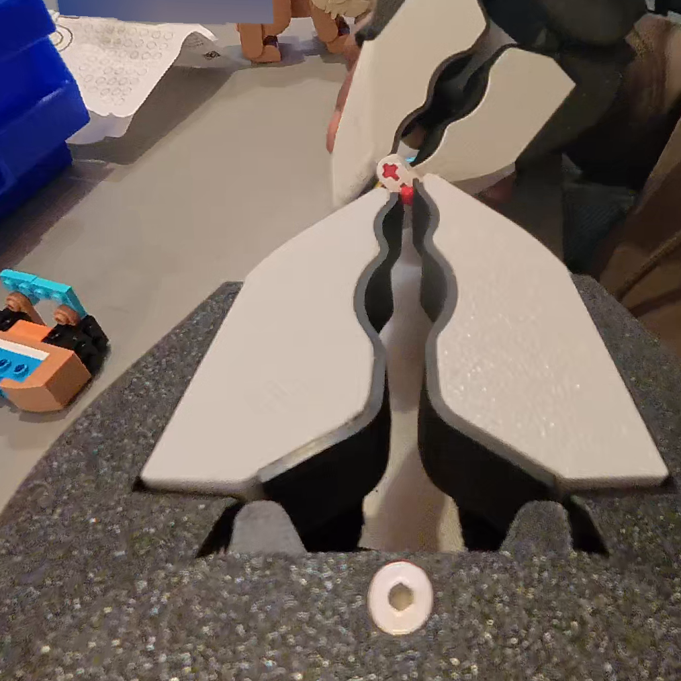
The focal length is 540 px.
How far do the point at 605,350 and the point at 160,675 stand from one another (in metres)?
0.064

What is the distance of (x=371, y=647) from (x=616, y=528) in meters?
0.029

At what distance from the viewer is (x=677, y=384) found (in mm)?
73

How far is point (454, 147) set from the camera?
0.152 metres

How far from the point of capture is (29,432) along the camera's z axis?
0.222m

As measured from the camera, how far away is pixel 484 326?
0.084 metres

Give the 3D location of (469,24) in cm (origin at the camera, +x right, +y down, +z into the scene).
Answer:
(4.2, -10.3, 15.4)

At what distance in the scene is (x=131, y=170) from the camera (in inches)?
12.75

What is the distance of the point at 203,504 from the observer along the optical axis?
0.069 m

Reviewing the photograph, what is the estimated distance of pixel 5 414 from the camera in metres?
0.228

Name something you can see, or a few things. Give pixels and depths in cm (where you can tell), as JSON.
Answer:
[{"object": "grey table", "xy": [194, 199], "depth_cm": 29.9}, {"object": "paper sheet", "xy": [124, 60], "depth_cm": 34.3}, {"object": "thin red axle", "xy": [407, 195]}, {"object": "small brick build", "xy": [30, 353], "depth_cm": 22.1}]

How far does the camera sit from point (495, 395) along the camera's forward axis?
7.5 centimetres

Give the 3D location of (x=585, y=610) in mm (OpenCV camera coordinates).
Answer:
(23, 23, 53)
